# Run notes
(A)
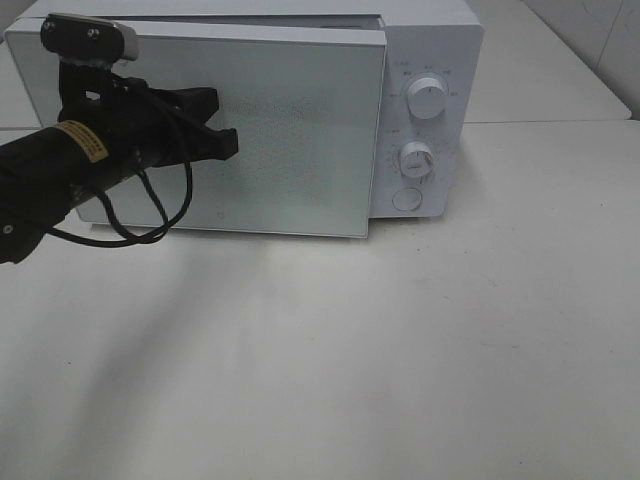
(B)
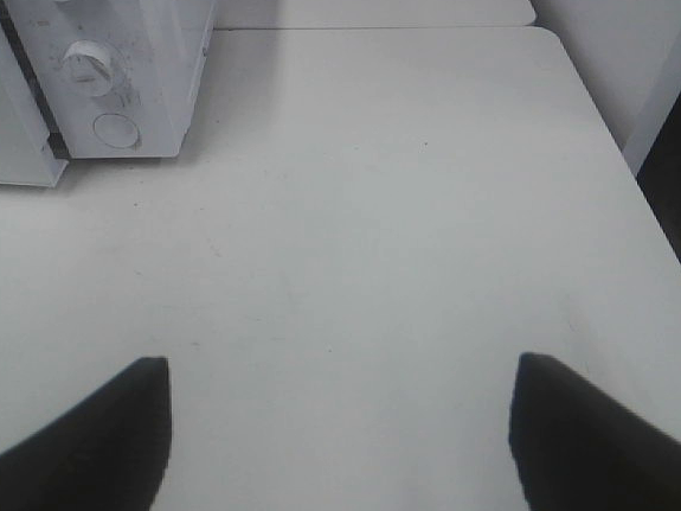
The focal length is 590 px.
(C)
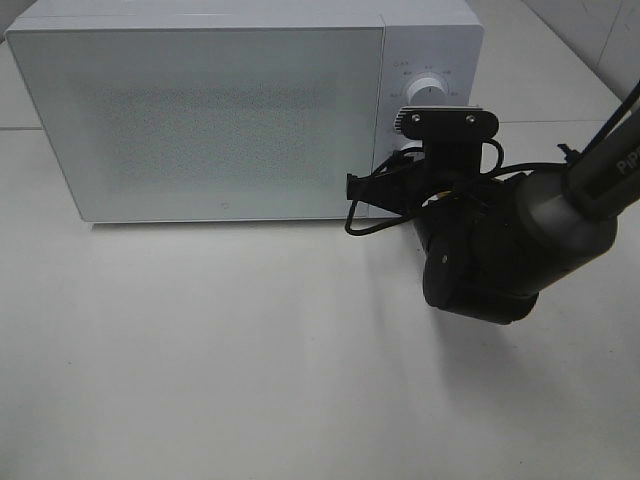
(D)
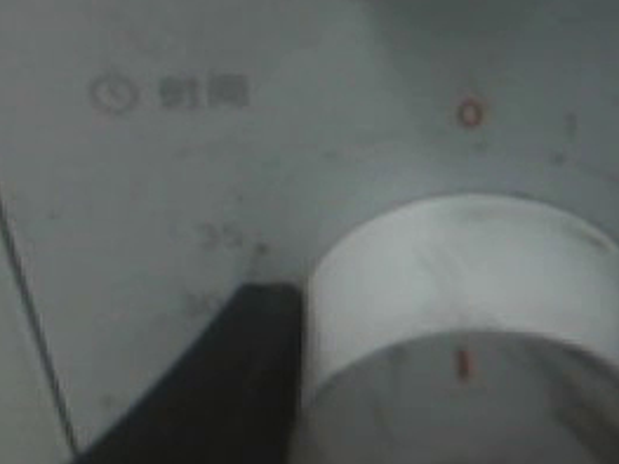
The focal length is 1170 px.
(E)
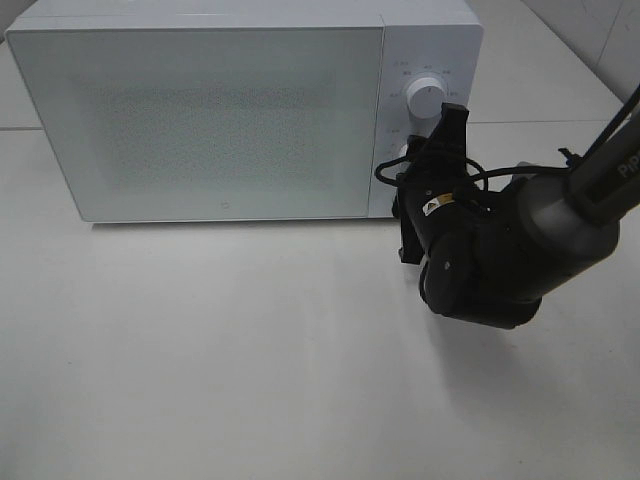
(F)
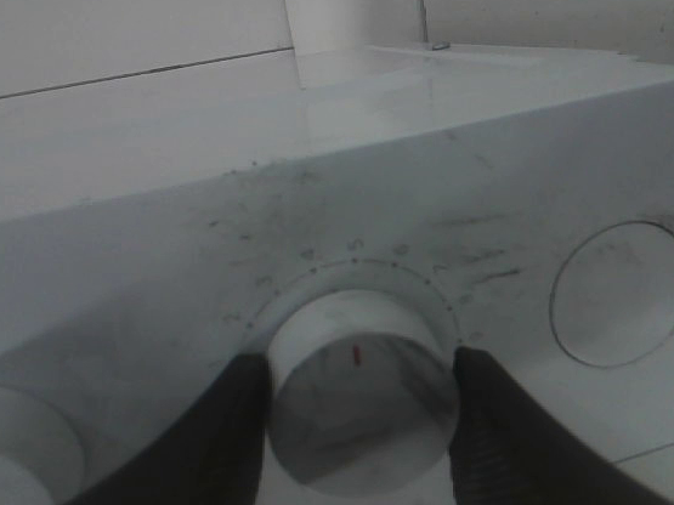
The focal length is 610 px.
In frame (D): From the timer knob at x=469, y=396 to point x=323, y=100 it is 0.030 metres.
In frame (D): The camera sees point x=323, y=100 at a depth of 0.110 metres.
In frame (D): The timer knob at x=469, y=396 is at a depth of 0.109 metres.
